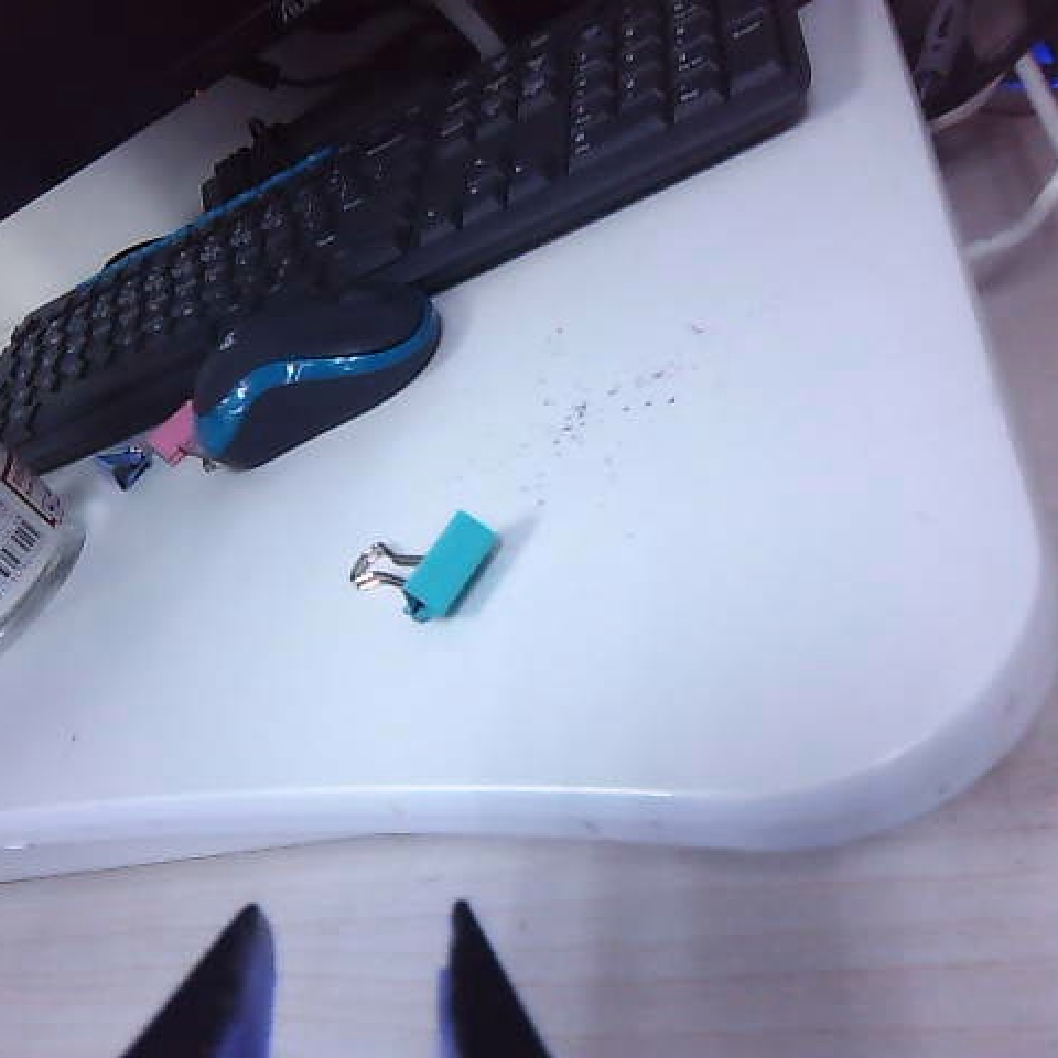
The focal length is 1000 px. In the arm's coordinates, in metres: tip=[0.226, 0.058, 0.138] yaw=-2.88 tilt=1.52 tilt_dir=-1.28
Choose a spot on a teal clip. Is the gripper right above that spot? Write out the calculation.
Teal clip: pixel (441, 574)
Where the gripper would land: below the image
Gap right in the image ≈ -0.029 m
Gap up in the image ≈ 0.134 m
Image right, in the arm's axes = (cos(yaw), sin(yaw)) = (cos(-2.88), sin(-2.88)) = (-0.966, -0.259)
Image up, in the arm's axes = (-sin(yaw), cos(yaw)) = (0.259, -0.966)
Move = gap right × image right + gap up × image up = -0.029 × (-0.966, -0.259) + 0.134 × (0.259, -0.966) = (0.063, -0.122) m
Goal = tip + move = (0.226, 0.058) + (0.063, -0.122) = (0.289, -0.064) m
Distance to move = √(0.063² + (-0.122)²) = 0.137 m
Lined up (within 0.02 m)? 0.137 ≥ 0.02, so no
